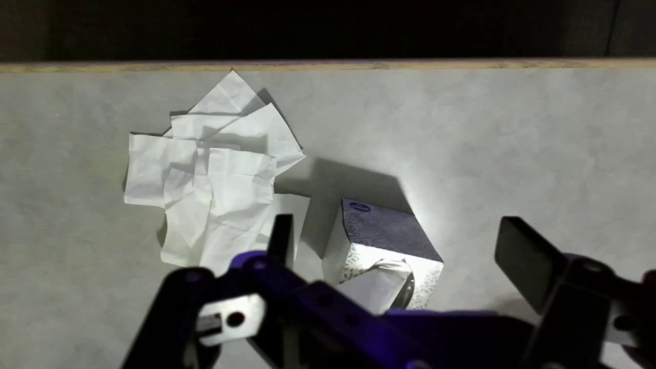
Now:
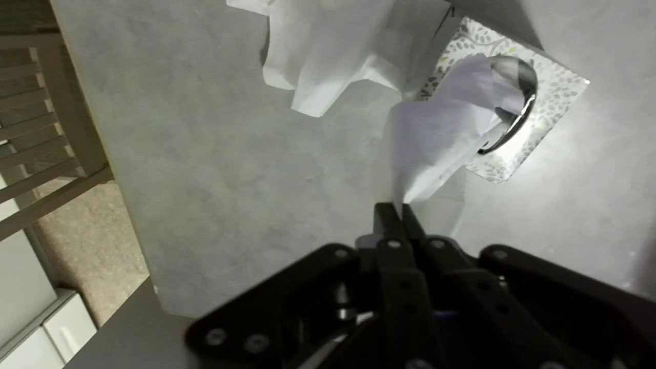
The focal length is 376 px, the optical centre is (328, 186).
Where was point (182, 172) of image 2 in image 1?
[71, 331]
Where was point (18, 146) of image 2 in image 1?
out of view
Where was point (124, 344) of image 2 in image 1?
out of view
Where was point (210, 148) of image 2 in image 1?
[104, 309]
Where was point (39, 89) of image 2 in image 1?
out of view
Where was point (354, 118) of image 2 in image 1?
hidden
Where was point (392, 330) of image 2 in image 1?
on the gripper
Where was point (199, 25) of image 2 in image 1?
[96, 211]
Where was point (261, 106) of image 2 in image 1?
[156, 273]
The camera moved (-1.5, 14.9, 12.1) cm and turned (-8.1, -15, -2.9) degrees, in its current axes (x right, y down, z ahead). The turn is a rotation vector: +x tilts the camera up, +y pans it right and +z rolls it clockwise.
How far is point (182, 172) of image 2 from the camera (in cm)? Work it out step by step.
In image 1: (71, 331)
Lens distortion: small
Corrected for the turn = (71, 331) rotated by (8.1, 15, 2.9) degrees = (198, 250)
Parallax in y = 250 - 172 = 78 px
Pixels from centre = 250 - 186 = 64 px
Depth = (focal length * move down - pixels from centre * move ahead) / parallax = (376 * 14.9 - 64 * 12.1) / 78 = (5602.4 - 774.4) / 78 = 4828 / 78 = 61.9 cm
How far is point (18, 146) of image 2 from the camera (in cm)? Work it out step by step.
In image 1: out of view, so can't triangulate
Estimated depth ~ 86.0 cm
